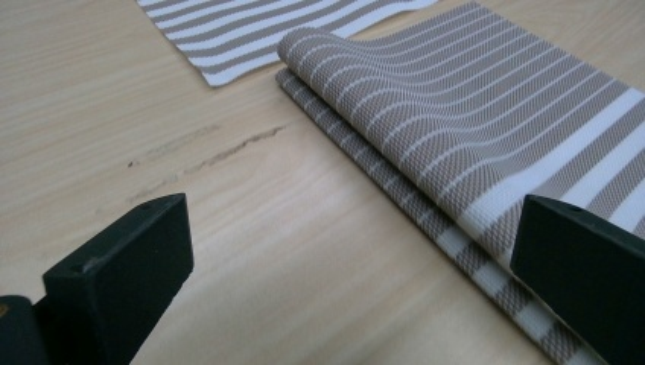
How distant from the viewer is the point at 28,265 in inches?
6.20

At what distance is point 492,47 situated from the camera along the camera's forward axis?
27.3 cm

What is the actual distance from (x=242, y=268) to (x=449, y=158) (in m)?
0.11

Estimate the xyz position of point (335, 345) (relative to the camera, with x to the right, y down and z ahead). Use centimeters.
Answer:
(0.5, 7.1, 14.2)

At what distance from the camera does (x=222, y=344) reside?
0.14m

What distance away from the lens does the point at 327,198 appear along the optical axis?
184 mm

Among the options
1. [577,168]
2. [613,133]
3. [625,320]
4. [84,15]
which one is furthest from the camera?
[84,15]

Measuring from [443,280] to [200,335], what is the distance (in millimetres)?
115

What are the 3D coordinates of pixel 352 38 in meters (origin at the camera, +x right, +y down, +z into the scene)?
(0.025, -0.121, 0.276)

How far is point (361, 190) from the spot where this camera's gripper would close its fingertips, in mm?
75

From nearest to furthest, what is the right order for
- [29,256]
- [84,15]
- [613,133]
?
[29,256] < [613,133] < [84,15]

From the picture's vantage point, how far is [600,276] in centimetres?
6.7

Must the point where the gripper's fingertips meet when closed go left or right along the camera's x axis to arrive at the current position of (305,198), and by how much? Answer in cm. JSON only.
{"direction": "left", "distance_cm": 1.9}

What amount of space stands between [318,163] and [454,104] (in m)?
0.11

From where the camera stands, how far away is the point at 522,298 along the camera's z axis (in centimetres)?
14.3

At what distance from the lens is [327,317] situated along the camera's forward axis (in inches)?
5.86

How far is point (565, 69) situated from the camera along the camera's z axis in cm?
26.0

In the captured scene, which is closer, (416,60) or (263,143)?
(263,143)

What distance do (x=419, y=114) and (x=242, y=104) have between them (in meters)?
0.12

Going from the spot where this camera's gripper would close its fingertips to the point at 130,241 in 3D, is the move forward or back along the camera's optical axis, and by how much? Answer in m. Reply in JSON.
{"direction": "back", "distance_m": 0.049}

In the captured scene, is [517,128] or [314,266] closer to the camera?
[314,266]

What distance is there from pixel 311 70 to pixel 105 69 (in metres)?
0.16

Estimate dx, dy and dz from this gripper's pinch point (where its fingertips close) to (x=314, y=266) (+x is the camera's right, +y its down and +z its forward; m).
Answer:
(-0.014, 0.034, 0.048)

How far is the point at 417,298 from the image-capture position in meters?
0.15

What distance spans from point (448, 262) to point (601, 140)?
14.7 centimetres

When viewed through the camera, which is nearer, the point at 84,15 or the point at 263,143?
the point at 263,143

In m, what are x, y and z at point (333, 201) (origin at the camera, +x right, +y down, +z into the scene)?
(0.006, 0.010, 0.182)
